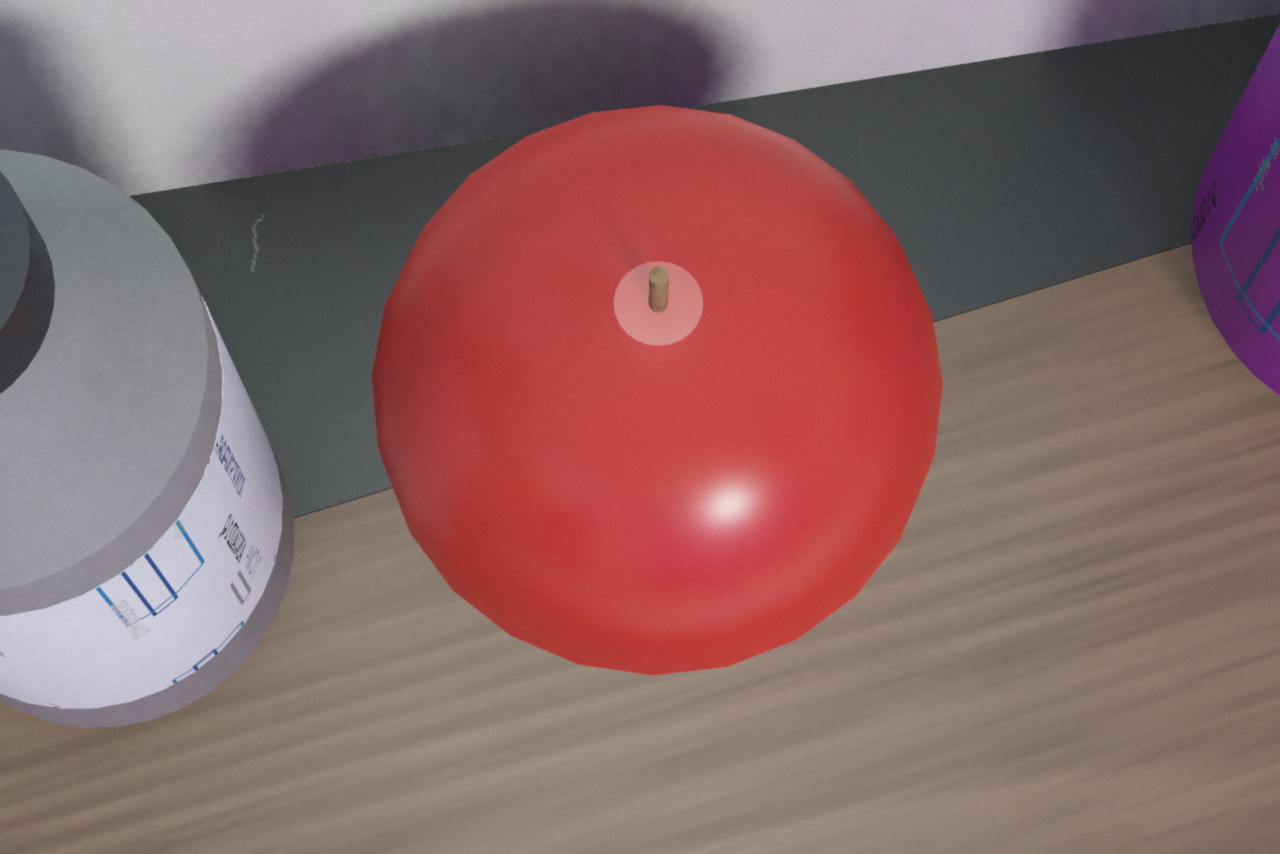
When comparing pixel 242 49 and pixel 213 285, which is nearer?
pixel 242 49

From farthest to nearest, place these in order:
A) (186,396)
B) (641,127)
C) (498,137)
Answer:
(498,137) > (641,127) > (186,396)

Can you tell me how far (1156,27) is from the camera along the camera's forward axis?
0.431m

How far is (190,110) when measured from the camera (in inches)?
15.73

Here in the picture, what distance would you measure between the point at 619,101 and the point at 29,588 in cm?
14.2

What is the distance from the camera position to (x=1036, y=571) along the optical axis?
1.339 feet

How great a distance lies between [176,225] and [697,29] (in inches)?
3.50

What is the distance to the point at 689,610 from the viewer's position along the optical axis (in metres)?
0.351

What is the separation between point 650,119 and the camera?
14.30 inches

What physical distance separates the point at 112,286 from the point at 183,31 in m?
0.071

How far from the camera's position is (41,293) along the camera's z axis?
0.297 metres

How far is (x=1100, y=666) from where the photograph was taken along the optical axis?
40.4cm

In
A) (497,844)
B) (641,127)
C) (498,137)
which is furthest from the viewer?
(498,137)

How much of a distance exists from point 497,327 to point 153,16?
6.9 cm

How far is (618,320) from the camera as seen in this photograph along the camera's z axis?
1.122 feet

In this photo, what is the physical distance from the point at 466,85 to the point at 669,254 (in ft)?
0.249

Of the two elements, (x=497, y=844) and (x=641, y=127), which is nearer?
(x=641, y=127)

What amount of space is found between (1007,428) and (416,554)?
0.093 m

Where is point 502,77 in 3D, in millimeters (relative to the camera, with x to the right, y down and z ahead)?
(-21, -53, 407)

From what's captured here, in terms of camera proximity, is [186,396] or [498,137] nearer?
[186,396]

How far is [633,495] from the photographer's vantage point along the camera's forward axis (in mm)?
342

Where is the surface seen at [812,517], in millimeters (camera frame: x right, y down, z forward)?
(22, 12, 348)

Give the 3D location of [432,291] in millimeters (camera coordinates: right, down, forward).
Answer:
(-27, -18, 356)
